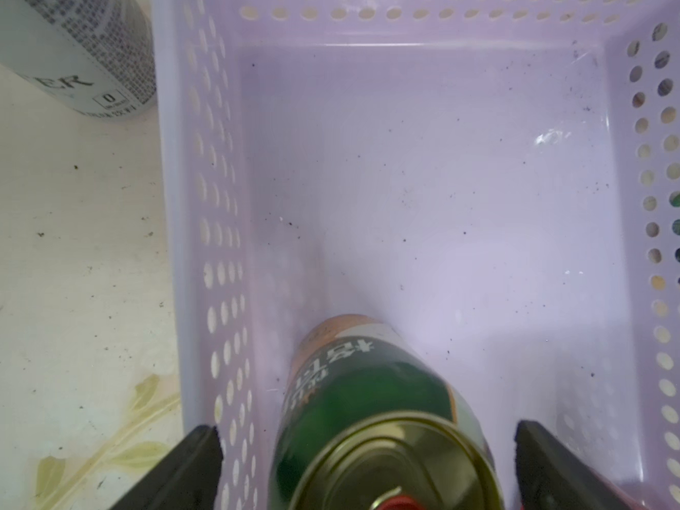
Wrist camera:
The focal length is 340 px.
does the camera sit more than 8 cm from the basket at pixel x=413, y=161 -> yes
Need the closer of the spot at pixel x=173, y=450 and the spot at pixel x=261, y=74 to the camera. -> spot at pixel x=173, y=450
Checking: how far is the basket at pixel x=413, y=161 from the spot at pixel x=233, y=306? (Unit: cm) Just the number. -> 12.5
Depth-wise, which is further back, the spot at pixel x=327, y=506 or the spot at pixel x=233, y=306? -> spot at pixel x=233, y=306
